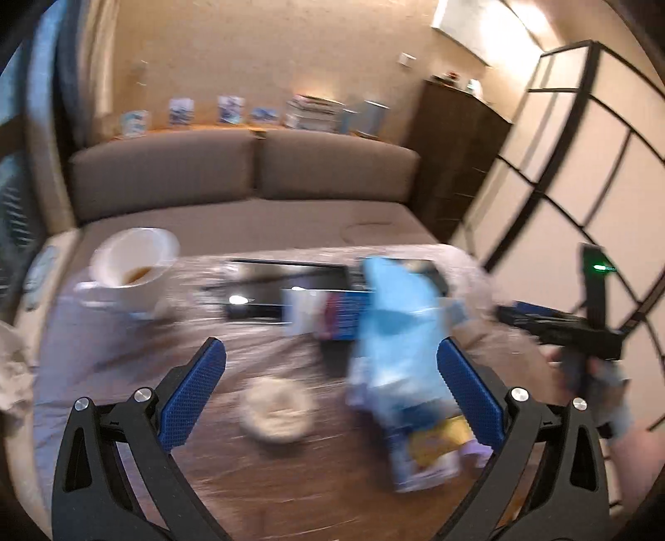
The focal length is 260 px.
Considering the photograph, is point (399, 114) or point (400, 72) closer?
point (400, 72)

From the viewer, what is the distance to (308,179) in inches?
48.26

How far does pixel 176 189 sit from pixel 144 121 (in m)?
0.445

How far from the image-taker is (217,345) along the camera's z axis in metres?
0.101

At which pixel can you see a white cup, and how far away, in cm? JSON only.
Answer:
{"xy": [133, 262], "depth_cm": 20.5}

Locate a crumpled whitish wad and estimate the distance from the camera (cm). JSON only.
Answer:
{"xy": [277, 410], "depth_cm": 17.1}

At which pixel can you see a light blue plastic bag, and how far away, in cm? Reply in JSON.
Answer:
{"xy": [395, 325], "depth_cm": 18.5}

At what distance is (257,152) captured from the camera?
1.112m

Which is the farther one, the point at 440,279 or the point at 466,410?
the point at 440,279

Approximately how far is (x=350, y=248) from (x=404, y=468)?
0.975 feet

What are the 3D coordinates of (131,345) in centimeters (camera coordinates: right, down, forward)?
(-19.5, 7.3, 18.7)

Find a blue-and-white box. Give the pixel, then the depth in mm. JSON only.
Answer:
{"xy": [328, 316], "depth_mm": 219}

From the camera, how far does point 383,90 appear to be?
4.227 feet

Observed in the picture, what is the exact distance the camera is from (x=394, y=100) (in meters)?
1.356

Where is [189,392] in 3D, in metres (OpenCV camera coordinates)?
(-0.049, 0.042, 0.072)

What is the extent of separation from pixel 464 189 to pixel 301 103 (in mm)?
1172

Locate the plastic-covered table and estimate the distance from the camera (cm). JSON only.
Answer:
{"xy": [125, 358], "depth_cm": 17.5}

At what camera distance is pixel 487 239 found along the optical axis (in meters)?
1.201

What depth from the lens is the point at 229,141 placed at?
96.0 cm

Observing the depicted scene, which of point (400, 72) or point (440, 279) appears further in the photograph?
point (400, 72)

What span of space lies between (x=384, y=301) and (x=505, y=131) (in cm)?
176.0

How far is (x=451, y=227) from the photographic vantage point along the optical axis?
1708mm
